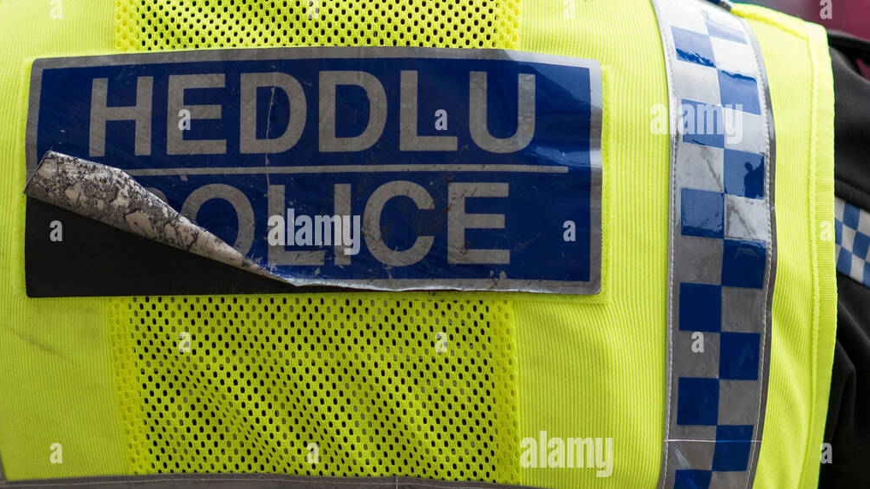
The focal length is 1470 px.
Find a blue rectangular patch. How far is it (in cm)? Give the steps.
Pixel: (352, 159)
Edge pixels: (32, 110), (596, 195)
Span in the image = sqrt((596 - 32)^2 + (195 - 110)^2) = 570 px
Physical span ≈ 27.8 cm
Depth = focal length * physical span / span in the image = 1470 * 27.8 / 570 = 71.7 cm
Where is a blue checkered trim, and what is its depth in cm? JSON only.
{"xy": [715, 248], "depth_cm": 71.4}
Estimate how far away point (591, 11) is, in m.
0.732
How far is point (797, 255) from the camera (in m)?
0.722
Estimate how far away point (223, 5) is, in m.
0.735
